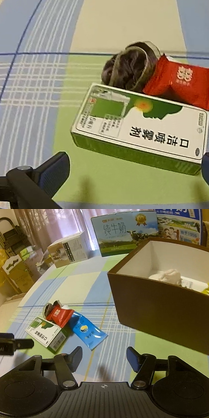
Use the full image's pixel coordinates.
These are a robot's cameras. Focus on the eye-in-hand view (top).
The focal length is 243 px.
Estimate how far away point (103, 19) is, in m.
0.327
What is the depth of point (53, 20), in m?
0.321
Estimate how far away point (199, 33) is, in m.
0.325
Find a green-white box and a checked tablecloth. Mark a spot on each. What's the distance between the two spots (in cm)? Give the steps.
Green-white box: at (142, 127), depth ≈ 20.4 cm
Checked tablecloth: at (110, 7), depth ≈ 34.3 cm
Difference in the image plane ≈ 16.4 cm
Depth difference = 34.3 − 20.4 = 13.9 cm
Distance = √(difference in the image plane² + depth difference²) = √(16.4² + 13.9²) = 21.5 cm
